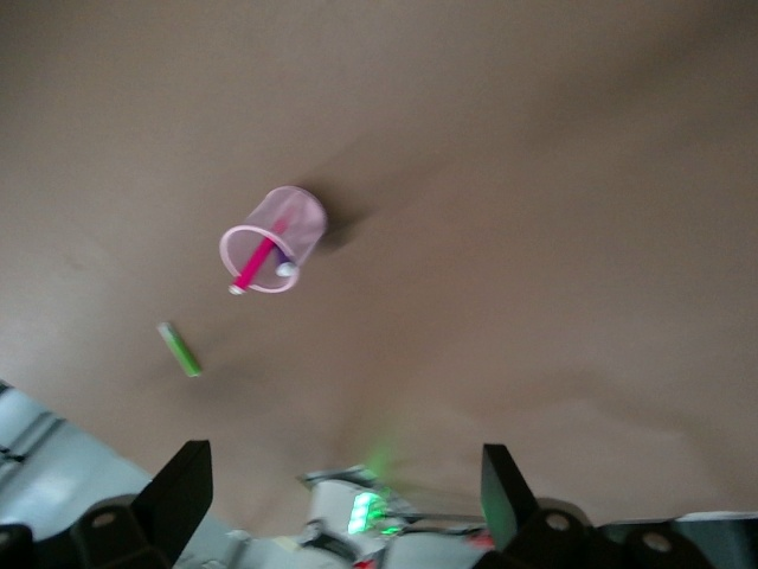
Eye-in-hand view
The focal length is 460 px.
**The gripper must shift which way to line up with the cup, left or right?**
left

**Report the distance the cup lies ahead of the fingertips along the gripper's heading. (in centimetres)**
approximately 34.0 centimetres

